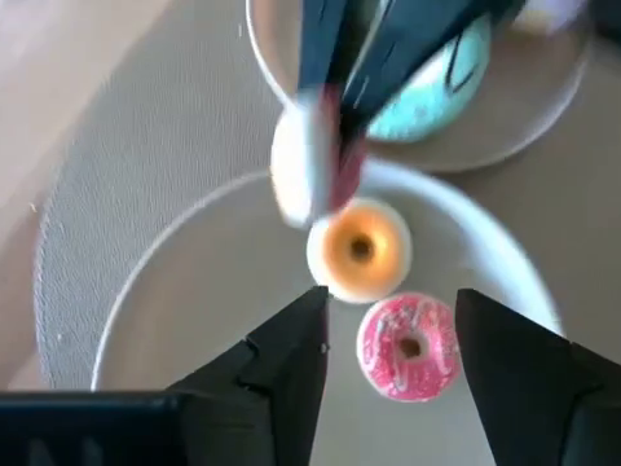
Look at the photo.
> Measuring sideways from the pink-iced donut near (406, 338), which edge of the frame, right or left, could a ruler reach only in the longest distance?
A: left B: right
A
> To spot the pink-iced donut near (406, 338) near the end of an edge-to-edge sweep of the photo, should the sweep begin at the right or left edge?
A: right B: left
B
